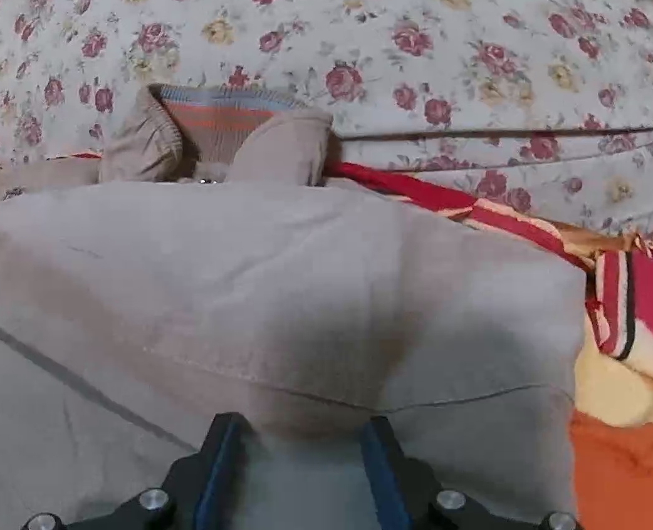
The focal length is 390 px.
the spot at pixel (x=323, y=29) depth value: 24 cm
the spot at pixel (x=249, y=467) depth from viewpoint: 9 cm
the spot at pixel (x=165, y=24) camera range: 25 cm
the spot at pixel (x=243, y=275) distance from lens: 13 cm
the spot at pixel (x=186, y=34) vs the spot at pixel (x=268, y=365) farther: the spot at pixel (x=186, y=34)
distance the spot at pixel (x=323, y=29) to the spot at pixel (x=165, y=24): 13 cm
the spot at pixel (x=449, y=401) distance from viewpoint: 11 cm
